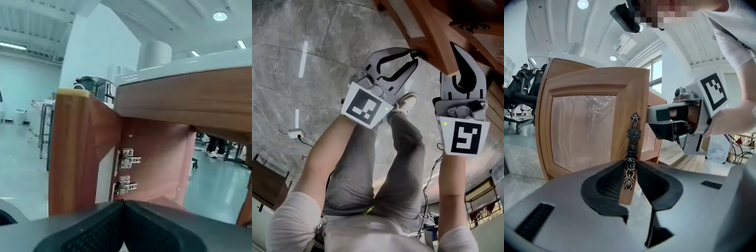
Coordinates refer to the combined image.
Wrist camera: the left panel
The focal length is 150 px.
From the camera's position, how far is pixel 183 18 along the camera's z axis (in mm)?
6514

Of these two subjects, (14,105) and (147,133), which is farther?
(14,105)

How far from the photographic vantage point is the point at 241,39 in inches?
195.50

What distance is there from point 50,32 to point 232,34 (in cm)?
742.3

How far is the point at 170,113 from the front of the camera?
0.23 meters

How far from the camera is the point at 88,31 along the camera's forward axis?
3.39m

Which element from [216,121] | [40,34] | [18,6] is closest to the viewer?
[216,121]

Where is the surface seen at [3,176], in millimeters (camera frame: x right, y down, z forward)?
(-1275, 519, 1215)

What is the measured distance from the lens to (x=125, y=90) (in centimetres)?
33.7

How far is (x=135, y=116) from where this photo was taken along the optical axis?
300 millimetres

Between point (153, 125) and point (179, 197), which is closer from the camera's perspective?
point (153, 125)

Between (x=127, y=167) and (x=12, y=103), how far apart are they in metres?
6.22

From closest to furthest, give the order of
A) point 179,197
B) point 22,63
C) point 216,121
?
point 216,121, point 179,197, point 22,63

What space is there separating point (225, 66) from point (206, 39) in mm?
8442

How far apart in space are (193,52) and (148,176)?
9570mm

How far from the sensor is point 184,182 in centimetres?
57.8

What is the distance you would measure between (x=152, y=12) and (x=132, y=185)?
848.7 centimetres

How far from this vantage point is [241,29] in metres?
4.86

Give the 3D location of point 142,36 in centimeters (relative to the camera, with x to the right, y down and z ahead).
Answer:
(95.6, -533.0, 789.7)

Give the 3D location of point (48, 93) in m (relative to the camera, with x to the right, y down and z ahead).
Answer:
(-3.095, -1.311, 5.419)

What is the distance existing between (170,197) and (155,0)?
319.41 inches

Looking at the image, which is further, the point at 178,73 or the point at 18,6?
the point at 18,6

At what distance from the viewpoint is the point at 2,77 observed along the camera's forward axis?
437.8cm
